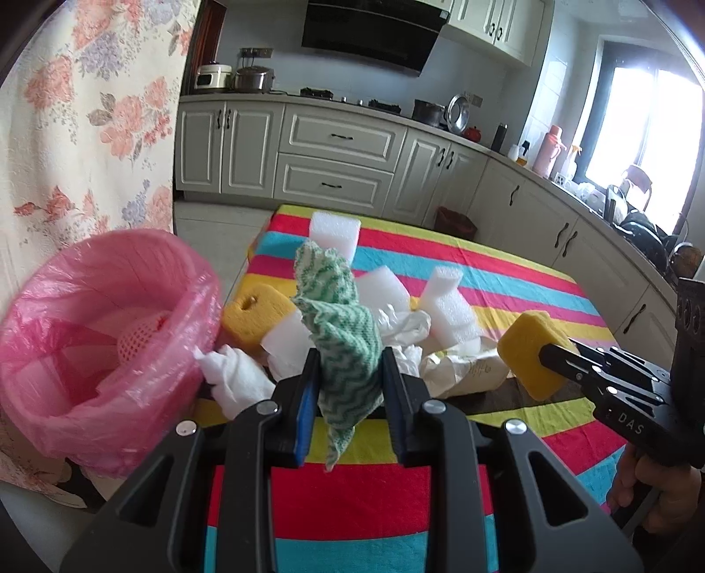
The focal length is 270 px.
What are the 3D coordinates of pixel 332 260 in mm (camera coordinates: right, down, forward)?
(-8, -13, 123)

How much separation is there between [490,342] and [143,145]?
0.623m

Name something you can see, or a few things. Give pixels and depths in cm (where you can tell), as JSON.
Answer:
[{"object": "paper wrapper", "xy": [467, 370], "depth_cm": 22.5}, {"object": "floral curtain", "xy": [88, 110]}, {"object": "pink-lined trash bin", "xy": [88, 335]}, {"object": "green-and-white zigzag cloth", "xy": [339, 309], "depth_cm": 11.5}, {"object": "sponge", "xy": [531, 348], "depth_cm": 17.3}]

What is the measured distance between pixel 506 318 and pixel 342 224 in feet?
0.956

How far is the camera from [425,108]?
4.458ft

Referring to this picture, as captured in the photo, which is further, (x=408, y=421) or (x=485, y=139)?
(x=485, y=139)

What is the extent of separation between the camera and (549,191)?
96.0cm

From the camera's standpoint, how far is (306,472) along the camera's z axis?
0.575ft

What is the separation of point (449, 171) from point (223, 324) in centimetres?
174.2

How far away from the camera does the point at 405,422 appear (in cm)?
7.4

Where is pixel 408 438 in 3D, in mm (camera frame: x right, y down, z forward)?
(17, 43, 68)

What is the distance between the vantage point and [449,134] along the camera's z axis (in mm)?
1400

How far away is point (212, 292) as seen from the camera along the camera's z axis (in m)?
0.199

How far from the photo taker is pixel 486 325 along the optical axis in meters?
0.352

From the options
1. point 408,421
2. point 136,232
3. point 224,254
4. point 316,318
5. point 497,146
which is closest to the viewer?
point 408,421

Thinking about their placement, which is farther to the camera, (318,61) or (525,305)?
(318,61)

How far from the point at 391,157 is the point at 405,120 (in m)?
0.260

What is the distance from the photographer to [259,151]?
147.2cm
